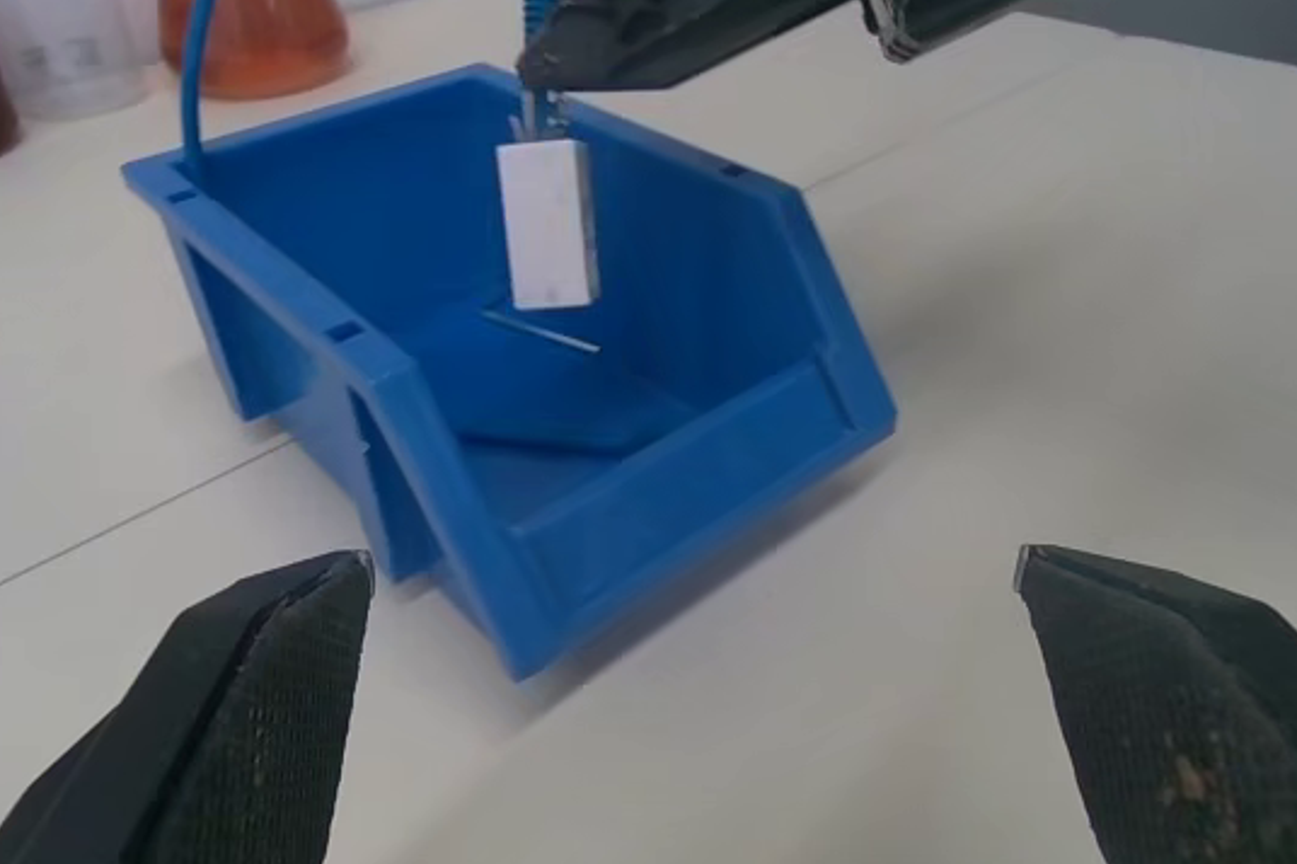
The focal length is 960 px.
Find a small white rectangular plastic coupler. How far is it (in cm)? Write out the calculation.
Position in the image: (543, 175)
Edge pixels: (542, 140), (555, 309)
Size in the image = √((555 - 542)² + (309 - 140)²) = 169 px
Physical size ≈ 3.9 cm
Distance = focal length × physical size / size in the image = 960 × 3.9 / 169 = 22.2 cm
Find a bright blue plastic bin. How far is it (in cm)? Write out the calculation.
Position in the image: (565, 429)
Edge pixels: (296, 435), (802, 199)
Size in the image = √((802 - 296)² + (435 - 199)²) = 558 px
Physical size ≈ 15.4 cm
Distance = focal length × physical size / size in the image = 960 × 15.4 / 558 = 26.5 cm
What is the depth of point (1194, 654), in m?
0.073
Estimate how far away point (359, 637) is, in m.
0.101
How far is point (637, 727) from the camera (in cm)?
22.0
